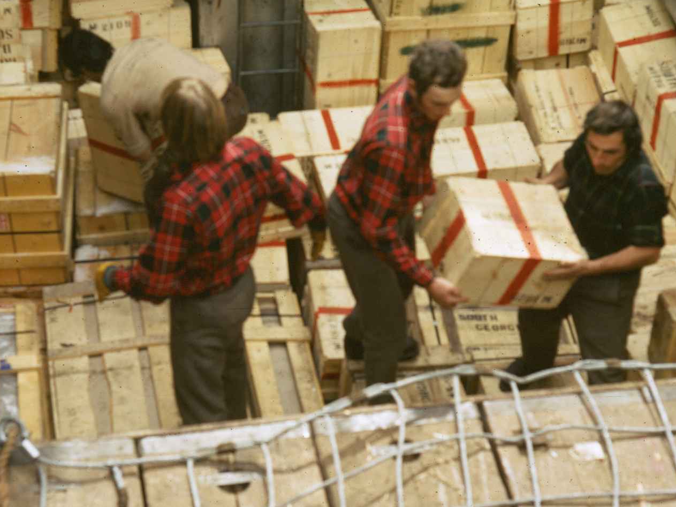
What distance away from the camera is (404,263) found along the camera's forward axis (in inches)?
201

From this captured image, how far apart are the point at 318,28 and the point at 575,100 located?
2.03 meters

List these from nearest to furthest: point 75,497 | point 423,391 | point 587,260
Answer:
point 75,497, point 587,260, point 423,391

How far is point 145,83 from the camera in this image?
20.6 feet

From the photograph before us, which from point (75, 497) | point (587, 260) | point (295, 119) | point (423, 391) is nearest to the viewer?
point (75, 497)

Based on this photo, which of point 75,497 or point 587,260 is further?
point 587,260

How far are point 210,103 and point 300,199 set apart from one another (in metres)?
0.87

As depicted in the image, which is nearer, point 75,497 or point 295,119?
point 75,497

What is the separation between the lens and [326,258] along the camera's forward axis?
7114 mm

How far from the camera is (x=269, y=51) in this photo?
28.9ft

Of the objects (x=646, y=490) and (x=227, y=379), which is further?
(x=227, y=379)

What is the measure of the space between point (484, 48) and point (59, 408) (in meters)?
4.36

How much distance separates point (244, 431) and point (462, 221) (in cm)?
203

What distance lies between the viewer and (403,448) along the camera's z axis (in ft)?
10.9

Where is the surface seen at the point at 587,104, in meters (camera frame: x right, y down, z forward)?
(1.88, -1.12, 8.50)

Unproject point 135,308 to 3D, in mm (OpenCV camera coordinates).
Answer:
(-1250, 338, 6868)

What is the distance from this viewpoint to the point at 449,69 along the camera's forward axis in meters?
4.71

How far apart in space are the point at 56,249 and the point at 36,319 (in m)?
0.46

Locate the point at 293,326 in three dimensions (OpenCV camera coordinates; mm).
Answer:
(-274, 451, 6882)

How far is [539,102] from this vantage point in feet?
27.4

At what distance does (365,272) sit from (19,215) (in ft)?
7.89

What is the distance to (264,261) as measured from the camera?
7.17m

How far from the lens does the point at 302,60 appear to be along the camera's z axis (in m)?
8.61
